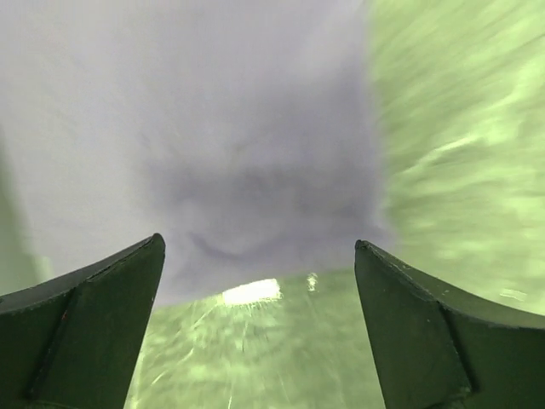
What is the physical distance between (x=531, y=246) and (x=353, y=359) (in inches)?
6.17

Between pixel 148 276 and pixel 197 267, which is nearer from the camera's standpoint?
pixel 148 276

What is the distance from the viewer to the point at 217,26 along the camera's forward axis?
0.718 feet

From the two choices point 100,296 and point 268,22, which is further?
point 268,22

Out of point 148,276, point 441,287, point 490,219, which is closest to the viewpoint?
point 441,287

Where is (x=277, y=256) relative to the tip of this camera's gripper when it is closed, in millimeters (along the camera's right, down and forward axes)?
(10, 18, 95)

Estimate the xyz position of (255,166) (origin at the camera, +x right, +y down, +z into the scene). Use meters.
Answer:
(-0.011, -0.028, 0.234)

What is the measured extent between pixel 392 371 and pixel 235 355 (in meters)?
0.182

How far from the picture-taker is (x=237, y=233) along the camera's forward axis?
0.242 metres

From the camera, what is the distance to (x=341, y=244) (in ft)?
0.798

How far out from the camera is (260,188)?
0.236 meters

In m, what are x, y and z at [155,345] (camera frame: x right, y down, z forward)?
(-0.090, 0.108, 0.258)

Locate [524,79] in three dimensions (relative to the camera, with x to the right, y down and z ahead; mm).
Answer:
(172, -86, 224)

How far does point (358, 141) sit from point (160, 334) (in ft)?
0.676

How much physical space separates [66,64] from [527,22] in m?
0.308

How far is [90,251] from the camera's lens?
0.803 ft

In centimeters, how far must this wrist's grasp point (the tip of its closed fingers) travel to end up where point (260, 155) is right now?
9.9

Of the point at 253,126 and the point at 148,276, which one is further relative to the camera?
the point at 253,126

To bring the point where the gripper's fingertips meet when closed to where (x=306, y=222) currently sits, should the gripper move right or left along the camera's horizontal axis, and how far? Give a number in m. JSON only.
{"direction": "right", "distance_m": 0.032}

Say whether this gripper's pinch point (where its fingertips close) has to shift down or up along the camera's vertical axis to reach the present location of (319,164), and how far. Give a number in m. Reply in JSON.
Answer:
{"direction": "up", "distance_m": 0.047}

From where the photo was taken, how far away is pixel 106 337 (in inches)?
3.93

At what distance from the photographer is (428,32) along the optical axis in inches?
8.62

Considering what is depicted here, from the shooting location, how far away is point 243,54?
222 mm

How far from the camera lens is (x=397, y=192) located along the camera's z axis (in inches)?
9.32

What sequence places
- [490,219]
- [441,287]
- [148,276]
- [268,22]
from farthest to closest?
[490,219]
[268,22]
[148,276]
[441,287]

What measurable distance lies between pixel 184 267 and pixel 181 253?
0.011 metres

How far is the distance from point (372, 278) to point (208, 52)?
0.593 feet
